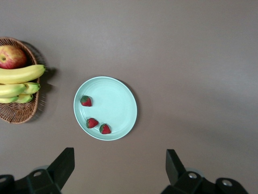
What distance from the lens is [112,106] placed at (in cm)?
48.3

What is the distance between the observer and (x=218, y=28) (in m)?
0.390

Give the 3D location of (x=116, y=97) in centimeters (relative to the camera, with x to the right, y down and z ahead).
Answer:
(-4.0, -0.5, 47.2)

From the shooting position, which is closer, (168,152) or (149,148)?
(168,152)

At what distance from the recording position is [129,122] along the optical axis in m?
0.473

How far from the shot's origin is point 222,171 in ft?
1.533

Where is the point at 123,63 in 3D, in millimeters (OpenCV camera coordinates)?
(-21, -102, 453)

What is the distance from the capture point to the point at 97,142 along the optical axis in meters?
0.525

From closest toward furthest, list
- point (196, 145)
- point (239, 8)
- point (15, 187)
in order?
point (15, 187)
point (239, 8)
point (196, 145)

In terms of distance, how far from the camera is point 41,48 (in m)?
0.488

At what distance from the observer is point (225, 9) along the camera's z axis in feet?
1.243

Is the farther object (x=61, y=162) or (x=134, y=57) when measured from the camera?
(x=134, y=57)

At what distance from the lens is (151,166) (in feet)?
1.662

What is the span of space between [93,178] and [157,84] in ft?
1.326

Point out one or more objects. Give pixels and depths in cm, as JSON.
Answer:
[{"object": "brown wicker basket", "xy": [18, 114], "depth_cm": 54.1}, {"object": "pale green plate", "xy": [119, 95], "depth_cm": 46.9}, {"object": "red-yellow apple", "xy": [11, 56], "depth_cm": 43.6}]

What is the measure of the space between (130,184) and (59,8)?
600 millimetres

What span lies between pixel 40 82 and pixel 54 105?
0.289 ft

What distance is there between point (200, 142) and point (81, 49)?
450 millimetres
